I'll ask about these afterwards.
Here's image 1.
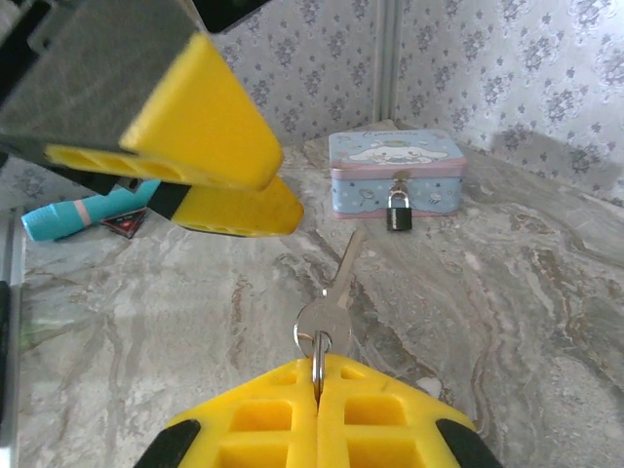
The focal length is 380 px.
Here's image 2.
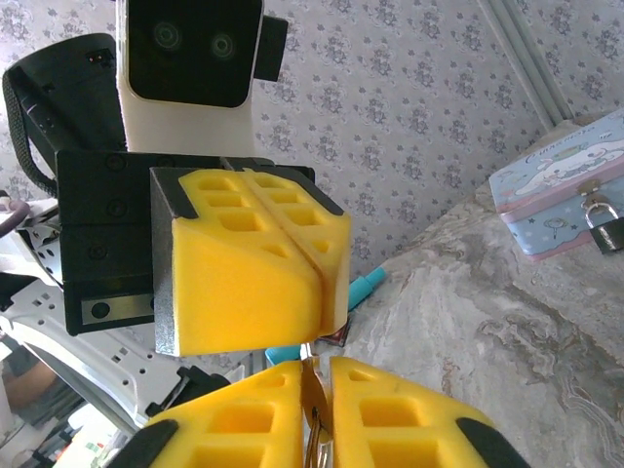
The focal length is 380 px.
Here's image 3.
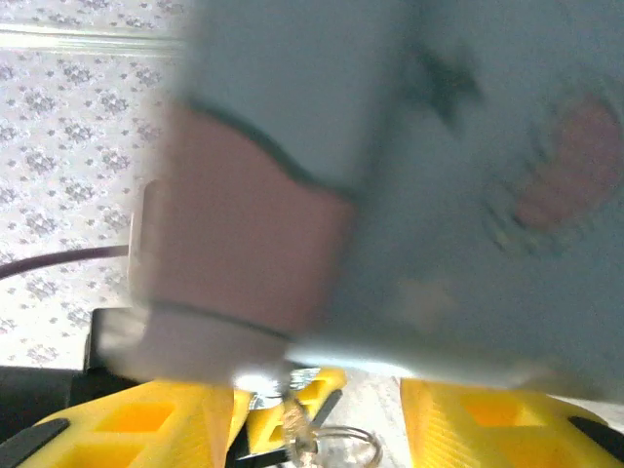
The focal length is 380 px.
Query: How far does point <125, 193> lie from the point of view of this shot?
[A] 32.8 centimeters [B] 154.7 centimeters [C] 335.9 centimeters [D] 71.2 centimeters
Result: D
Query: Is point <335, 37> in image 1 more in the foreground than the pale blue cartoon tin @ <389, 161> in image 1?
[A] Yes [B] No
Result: B
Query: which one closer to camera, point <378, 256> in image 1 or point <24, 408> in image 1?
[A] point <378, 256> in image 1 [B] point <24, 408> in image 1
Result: B
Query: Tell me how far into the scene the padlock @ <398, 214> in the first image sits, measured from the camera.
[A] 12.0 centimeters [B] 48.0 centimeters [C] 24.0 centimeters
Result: B
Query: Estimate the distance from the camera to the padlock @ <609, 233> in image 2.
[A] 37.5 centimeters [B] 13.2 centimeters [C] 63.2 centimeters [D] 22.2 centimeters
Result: A
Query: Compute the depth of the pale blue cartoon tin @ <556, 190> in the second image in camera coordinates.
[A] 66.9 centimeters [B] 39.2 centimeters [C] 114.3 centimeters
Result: B
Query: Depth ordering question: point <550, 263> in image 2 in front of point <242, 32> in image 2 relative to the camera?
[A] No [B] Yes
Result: A
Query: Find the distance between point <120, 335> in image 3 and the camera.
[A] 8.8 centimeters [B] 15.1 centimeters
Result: B
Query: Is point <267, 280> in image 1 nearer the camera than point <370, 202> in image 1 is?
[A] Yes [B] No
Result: A
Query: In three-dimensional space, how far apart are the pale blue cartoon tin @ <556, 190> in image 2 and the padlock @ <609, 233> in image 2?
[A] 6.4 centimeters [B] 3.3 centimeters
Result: A
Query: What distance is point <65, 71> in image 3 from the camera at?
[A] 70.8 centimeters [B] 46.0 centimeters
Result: A
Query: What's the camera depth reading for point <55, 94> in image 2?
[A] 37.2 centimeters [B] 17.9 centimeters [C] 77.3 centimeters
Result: B
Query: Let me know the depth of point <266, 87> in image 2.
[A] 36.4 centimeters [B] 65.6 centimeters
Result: B
